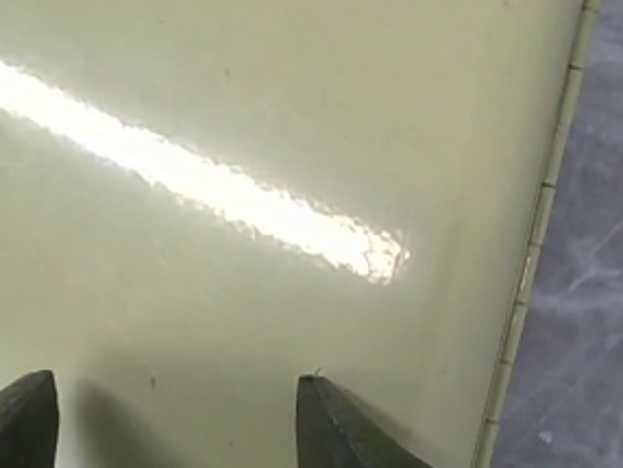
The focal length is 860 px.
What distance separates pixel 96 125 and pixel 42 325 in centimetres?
3.9

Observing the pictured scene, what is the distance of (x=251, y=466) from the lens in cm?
15.0

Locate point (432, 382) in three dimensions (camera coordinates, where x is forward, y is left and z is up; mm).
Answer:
(151, -21, -26)

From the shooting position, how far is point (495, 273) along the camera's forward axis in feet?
0.510

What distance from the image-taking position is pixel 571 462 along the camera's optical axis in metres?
0.354

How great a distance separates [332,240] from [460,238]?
0.022 m

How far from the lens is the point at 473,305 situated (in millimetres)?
154

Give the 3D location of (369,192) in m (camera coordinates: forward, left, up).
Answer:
(0.154, -0.010, 0.007)

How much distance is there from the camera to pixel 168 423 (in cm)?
15.2

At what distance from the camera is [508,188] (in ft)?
0.511

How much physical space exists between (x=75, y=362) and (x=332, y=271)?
0.165 feet

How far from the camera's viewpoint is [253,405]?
15.1 centimetres

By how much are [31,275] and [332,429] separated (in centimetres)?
7.3

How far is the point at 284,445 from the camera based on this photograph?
15.1 centimetres

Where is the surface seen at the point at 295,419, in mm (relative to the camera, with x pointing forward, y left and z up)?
(151, 3, -33)

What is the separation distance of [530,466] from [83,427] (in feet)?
0.805

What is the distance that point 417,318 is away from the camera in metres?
0.151

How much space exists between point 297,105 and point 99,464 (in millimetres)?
75
